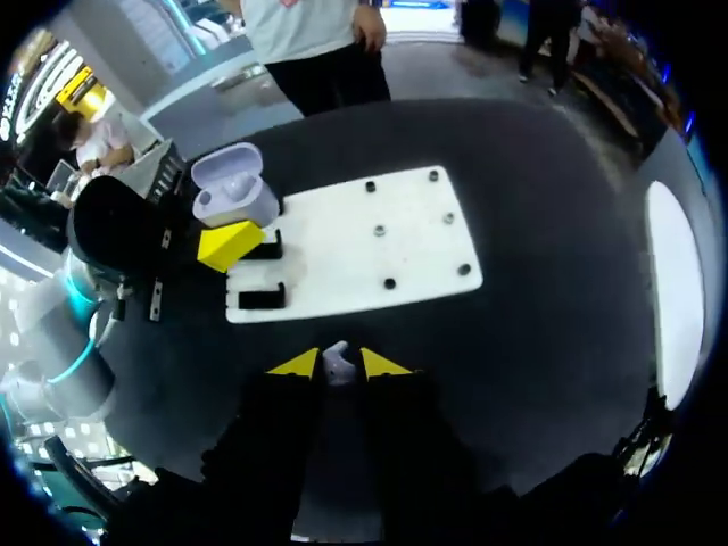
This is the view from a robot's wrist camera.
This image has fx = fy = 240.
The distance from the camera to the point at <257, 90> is 160.4 centimetres.
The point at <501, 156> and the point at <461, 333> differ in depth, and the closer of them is the point at <461, 333>.
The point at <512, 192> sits 24.7 centimetres from the camera.
